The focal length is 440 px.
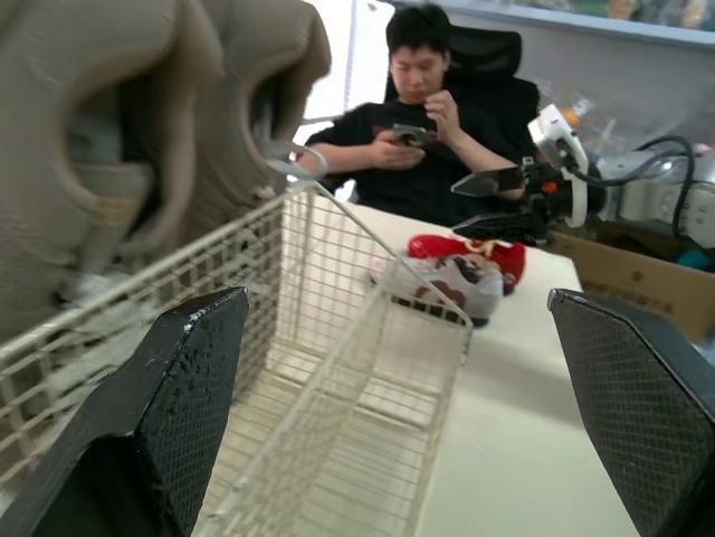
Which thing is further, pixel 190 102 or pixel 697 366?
pixel 190 102

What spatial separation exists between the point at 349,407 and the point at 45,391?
229 mm

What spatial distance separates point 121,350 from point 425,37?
3.668 ft

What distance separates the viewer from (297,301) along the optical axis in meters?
0.38

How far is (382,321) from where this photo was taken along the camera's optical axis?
14.21 inches

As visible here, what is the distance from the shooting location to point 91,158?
0.16 m

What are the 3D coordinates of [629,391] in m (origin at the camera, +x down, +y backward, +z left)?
(0.020, -0.071, -0.044)

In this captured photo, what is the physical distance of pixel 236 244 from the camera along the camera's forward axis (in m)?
0.25

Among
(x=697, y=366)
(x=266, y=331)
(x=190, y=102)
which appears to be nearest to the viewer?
(x=697, y=366)

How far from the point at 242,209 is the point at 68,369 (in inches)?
4.41

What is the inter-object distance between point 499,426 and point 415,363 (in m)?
0.10

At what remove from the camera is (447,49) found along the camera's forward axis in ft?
3.70

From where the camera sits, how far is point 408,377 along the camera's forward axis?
0.42 metres

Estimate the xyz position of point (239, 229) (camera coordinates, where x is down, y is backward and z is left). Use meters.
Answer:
(-0.020, -0.241, 0.066)

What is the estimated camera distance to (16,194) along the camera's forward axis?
0.13 meters

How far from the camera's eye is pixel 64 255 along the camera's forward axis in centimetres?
14.7

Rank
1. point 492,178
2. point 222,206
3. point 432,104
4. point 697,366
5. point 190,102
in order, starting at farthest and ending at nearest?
point 432,104 > point 492,178 > point 222,206 > point 190,102 > point 697,366

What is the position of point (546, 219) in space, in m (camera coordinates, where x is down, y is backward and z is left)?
(-0.046, -0.431, -0.184)

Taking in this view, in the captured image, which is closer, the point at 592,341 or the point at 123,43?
the point at 592,341

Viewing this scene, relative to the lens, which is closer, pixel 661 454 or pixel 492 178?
pixel 661 454

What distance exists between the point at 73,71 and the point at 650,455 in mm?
159

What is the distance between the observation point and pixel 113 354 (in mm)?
190

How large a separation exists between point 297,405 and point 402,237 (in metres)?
0.56
